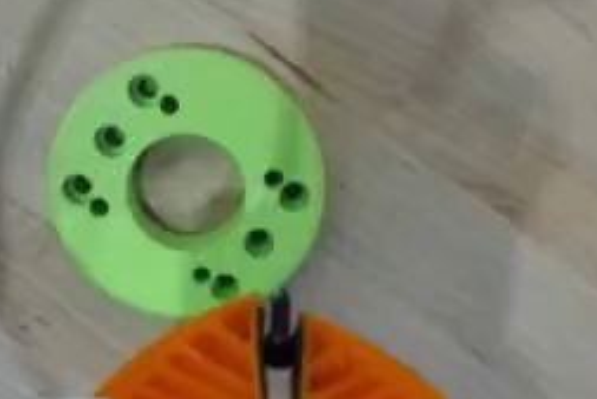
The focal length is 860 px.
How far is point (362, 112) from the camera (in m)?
0.286
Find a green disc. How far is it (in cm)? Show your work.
Pixel: (185, 93)
Edges: (54, 218), (316, 139)
Size in pixels = sqrt((316 - 54)^2 + (218 - 139)^2) = 274 px
Actual size: about 8.7 cm
Depth = focal length * actual size / size in pixels = 860 * 8.7 / 274 = 27.3 cm
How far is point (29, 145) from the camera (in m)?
0.289
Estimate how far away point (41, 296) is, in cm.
30.8
